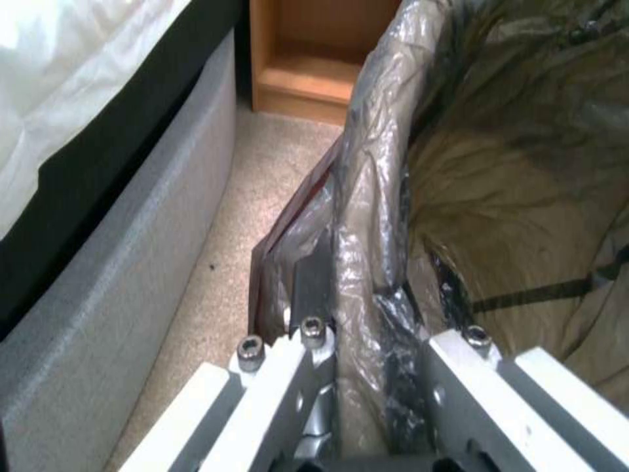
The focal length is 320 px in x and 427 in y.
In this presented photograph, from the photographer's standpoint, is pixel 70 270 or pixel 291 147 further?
pixel 291 147

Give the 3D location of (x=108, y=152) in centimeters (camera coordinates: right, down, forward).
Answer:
(-19.4, -6.1, 30.1)

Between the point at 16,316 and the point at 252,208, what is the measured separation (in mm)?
432

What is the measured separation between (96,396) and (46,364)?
71 mm

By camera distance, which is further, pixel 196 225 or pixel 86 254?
pixel 196 225

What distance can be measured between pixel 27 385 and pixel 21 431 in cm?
2.3

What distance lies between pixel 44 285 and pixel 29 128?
13.8cm

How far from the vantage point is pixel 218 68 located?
21.04 inches

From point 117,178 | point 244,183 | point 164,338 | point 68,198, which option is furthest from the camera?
point 244,183

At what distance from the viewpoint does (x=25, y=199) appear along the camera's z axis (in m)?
0.204

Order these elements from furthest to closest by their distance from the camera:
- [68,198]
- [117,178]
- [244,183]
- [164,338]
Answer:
[244,183] → [164,338] → [117,178] → [68,198]

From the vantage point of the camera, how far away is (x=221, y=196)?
1.965 ft

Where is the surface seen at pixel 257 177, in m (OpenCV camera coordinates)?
(-0.126, -0.103, 0.715)

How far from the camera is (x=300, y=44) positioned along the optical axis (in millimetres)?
1005

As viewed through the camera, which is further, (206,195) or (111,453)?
(206,195)

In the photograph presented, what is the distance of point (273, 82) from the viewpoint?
0.839 metres

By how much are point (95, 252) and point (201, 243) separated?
0.754 feet

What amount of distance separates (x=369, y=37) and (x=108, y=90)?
2.909ft

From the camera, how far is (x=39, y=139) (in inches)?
7.47

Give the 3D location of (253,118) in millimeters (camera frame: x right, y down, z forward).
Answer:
(-159, -237, 841)

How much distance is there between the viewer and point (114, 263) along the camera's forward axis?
30.8cm

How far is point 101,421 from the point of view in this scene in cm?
31.8

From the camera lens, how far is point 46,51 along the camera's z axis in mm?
179
